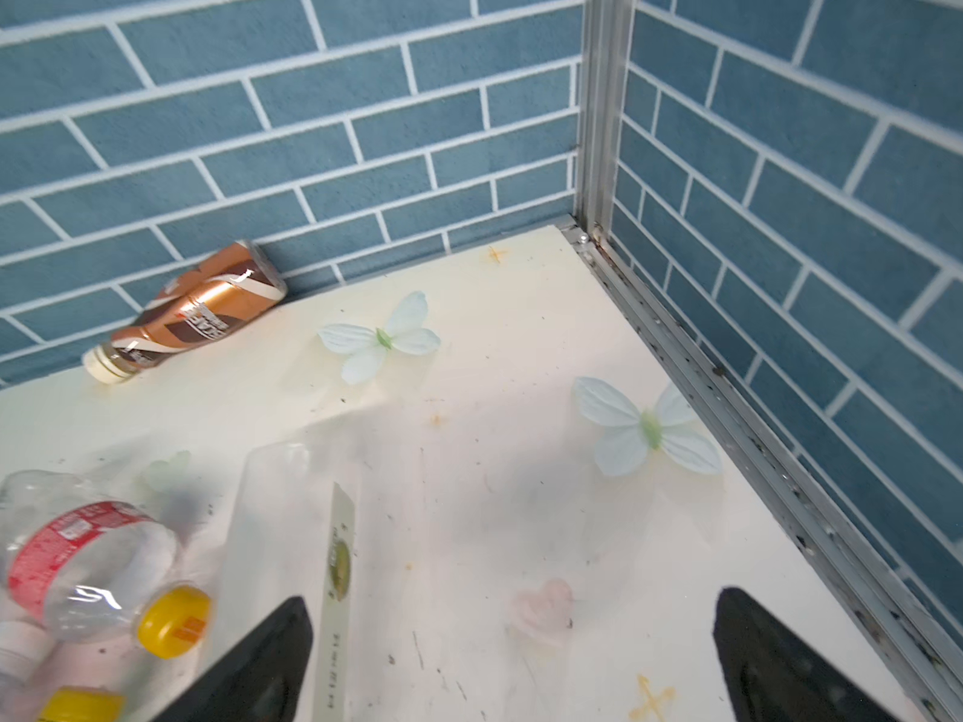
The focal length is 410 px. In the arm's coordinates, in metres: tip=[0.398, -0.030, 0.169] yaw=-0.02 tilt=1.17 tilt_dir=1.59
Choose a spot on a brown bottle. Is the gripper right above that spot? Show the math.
Brown bottle: pixel (222, 293)
Going straight down, the gripper lands at: (538, 688)
Offset right in the picture ≈ -0.258 m
Offset up in the picture ≈ 0.266 m
Picture right, in the arm's axes = (cos(yaw), sin(yaw)) = (cos(-0.02), sin(-0.02)) = (1.000, -0.020)
Picture up, in the arm's axes = (-sin(yaw), cos(yaw)) = (0.020, 1.000)
Move = offset right × picture right + offset up × picture up = -0.258 × (1.000, -0.020) + 0.266 × (0.020, 1.000) = (-0.253, 0.271) m
New position = tip + move = (0.398, -0.030) + (-0.253, 0.271) = (0.145, 0.241) m
Length of the move = √((-0.253)² + 0.271²) = 0.371 m
Lined up (within 0.02 m)? 0.371 ≥ 0.02, so no
